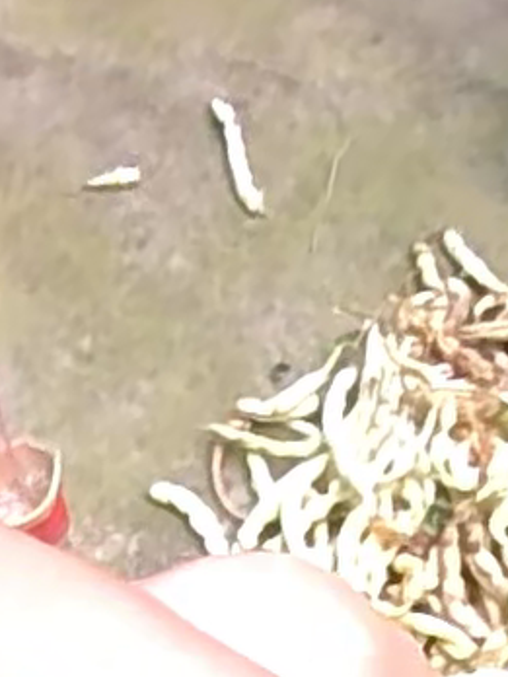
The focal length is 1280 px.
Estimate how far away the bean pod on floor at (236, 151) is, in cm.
119.2
